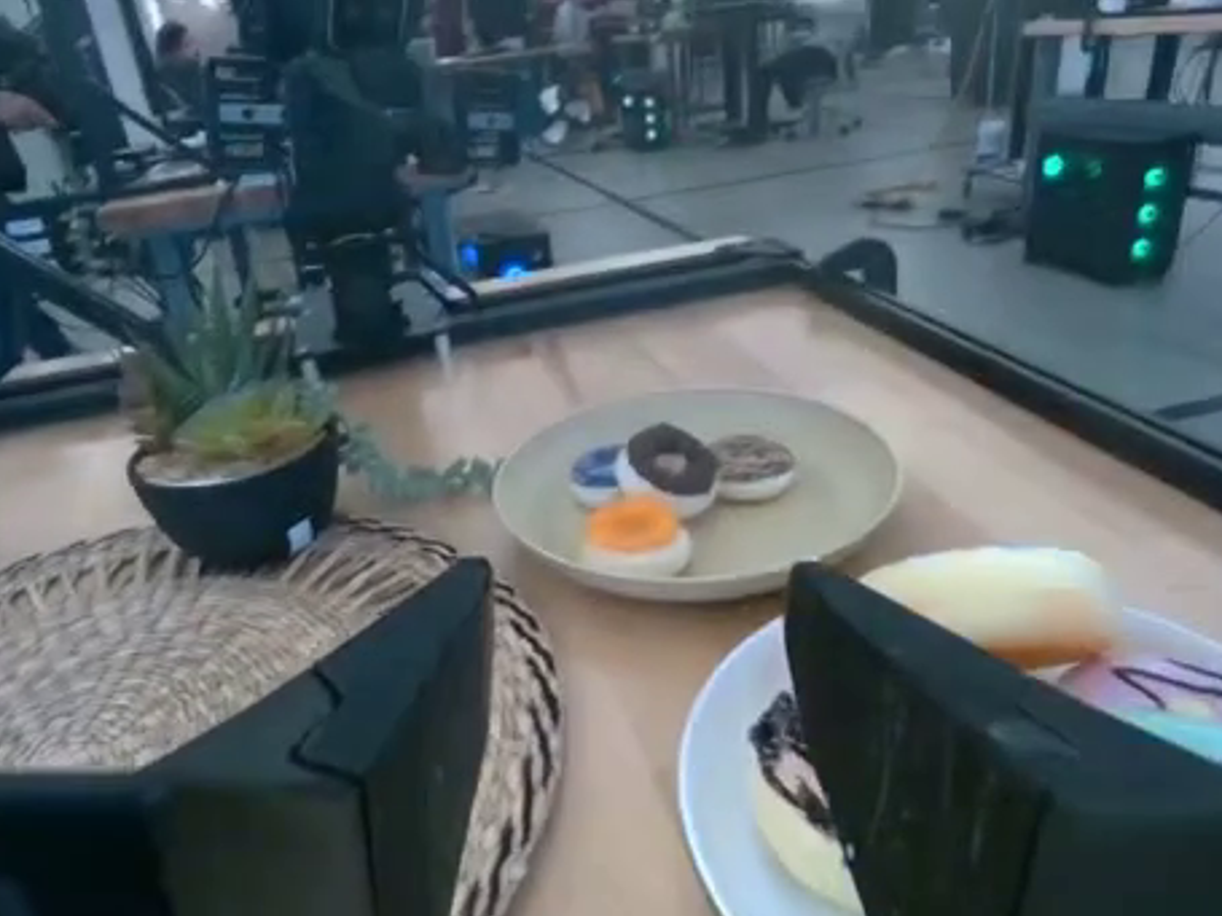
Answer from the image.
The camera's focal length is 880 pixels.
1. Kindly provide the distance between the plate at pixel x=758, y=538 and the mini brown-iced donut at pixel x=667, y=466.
~56 mm
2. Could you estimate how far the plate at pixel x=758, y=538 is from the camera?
~407 mm
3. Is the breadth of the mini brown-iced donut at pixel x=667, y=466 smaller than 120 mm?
Yes
